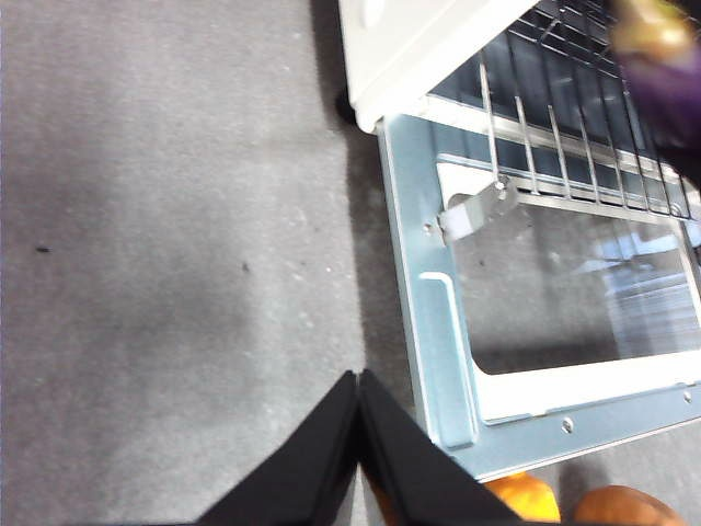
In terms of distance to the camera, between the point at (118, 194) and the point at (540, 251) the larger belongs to the point at (540, 251).
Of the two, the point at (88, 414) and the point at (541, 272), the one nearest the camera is the point at (88, 414).
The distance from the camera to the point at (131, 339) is 7 inches.
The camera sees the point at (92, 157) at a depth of 8 inches.
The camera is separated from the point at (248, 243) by 9 inches.
